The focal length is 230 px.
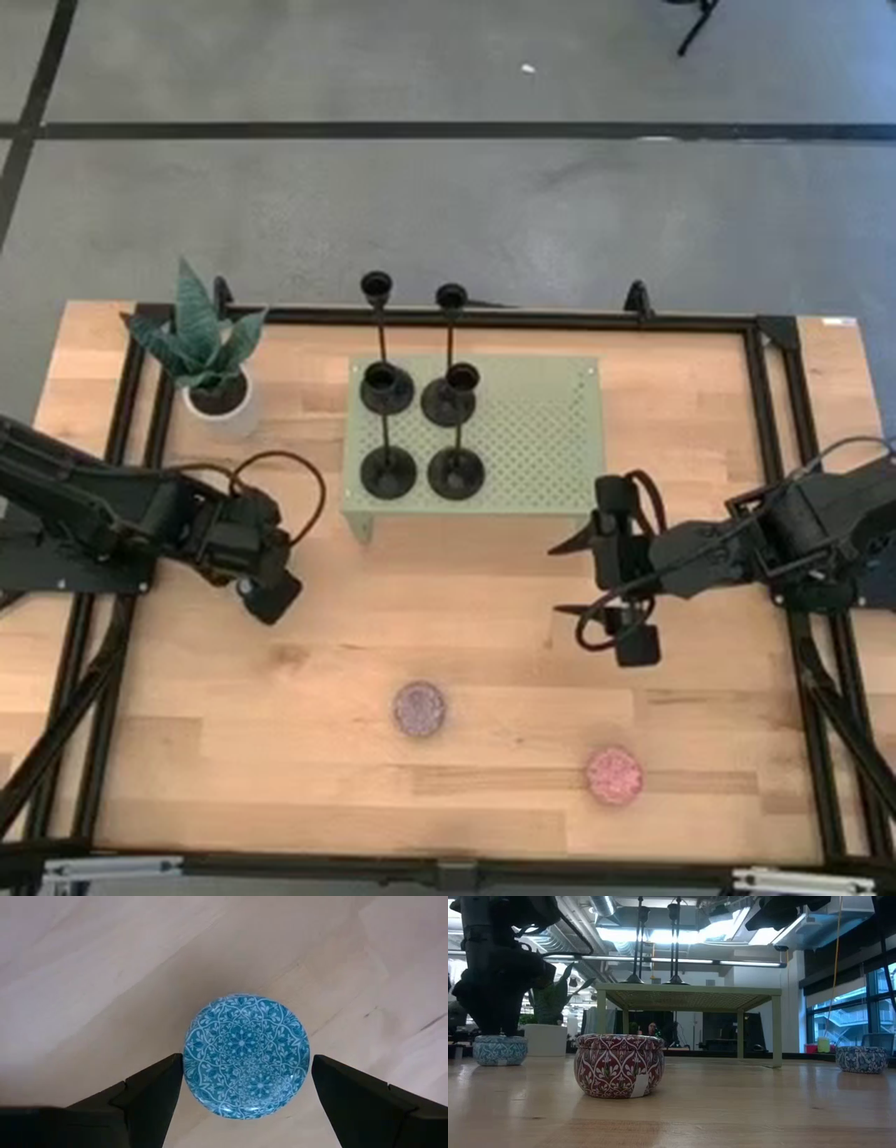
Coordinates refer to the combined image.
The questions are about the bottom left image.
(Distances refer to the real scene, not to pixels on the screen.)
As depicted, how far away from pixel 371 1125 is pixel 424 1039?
0.457 ft

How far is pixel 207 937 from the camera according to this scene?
0.129 m

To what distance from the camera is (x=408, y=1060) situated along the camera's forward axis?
16.5cm

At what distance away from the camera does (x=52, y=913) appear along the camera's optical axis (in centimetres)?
11.7

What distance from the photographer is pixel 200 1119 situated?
0.151 metres

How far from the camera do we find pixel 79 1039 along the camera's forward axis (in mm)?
130

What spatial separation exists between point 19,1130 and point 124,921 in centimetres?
11.5

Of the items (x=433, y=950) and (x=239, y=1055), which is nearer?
(x=239, y=1055)

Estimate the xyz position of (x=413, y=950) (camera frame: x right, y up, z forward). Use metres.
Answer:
(0.125, 0.049, 0.149)

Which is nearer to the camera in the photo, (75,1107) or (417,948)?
(75,1107)

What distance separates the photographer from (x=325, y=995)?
14.6 centimetres

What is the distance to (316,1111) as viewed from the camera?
0.163 meters

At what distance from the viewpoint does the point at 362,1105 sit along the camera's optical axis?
0.072 meters

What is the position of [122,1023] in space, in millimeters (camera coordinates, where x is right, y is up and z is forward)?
(-60, 1, 132)

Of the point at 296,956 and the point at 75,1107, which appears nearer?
the point at 75,1107

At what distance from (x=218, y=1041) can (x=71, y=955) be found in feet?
0.307

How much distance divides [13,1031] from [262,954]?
0.148 m
